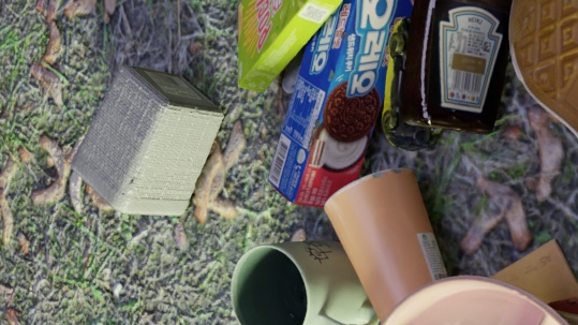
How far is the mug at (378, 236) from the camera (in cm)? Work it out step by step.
Opposite edges: (361, 177), (418, 290)
Physical size: about 9.9 cm
Apparent size = sqrt((418 - 361)^2 + (290 - 177)^2) = 127 px
Focal length: about 980 px
Distance from the camera = focal length * physical size / apparent size = 980 * 9.9 / 127 = 76.4 cm
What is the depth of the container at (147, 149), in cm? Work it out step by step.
Opposite edges: (182, 77), (116, 210)
Physical size: about 14.0 cm
Apparent size = sqrt((182 - 116)^2 + (210 - 77)^2) = 148 px
Distance from the camera = focal length * physical size / apparent size = 980 * 14.0 / 148 = 92.7 cm
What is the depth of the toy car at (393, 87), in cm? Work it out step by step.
Opposite edges: (396, 21), (431, 150)
Physical size: about 10.6 cm
Apparent size = sqrt((431 - 396)^2 + (150 - 21)^2) = 134 px
Distance from the camera = focal length * physical size / apparent size = 980 * 10.6 / 134 = 77.5 cm
